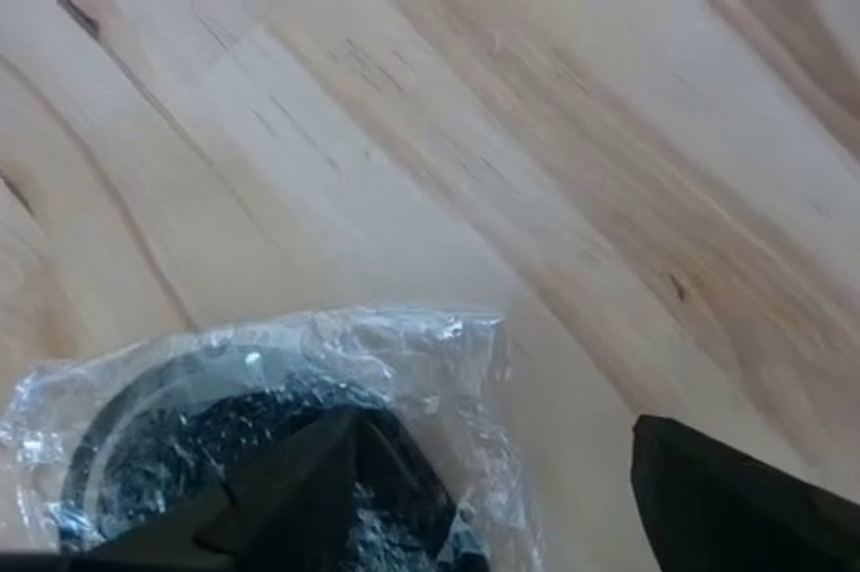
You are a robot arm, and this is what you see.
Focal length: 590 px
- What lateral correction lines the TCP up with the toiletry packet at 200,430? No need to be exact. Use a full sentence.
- The side-to-side move that centers the gripper on the toiletry packet at 200,430 is 2 inches to the left.
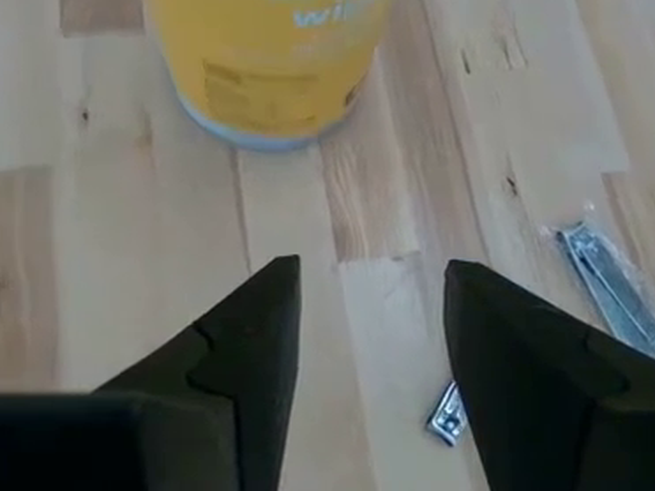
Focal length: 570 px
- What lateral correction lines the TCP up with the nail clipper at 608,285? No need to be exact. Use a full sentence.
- The side-to-side move that centers the gripper on the nail clipper at 608,285 is 5 inches to the right.
